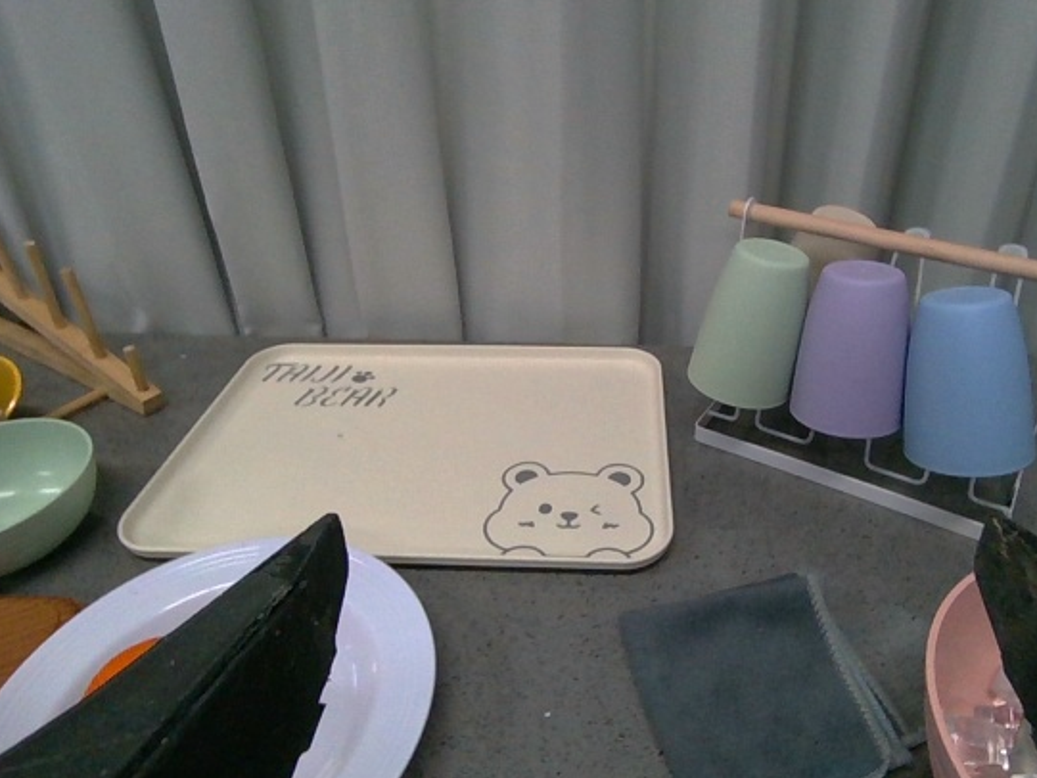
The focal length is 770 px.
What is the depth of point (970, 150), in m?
0.655
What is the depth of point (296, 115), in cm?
67.2
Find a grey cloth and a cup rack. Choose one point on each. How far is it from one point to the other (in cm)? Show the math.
Grey cloth: pixel (767, 715), depth ≈ 39.3 cm
Cup rack: pixel (871, 468), depth ≈ 56.3 cm
Offset in the image plane ≈ 15.7 cm
Depth offset = 56.3 - 39.3 = 17.0 cm
Distance = sqrt(offset in the image plane^2 + depth offset^2) = sqrt(15.7^2 + 17.0^2) = 23.1 cm
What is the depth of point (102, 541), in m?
0.528
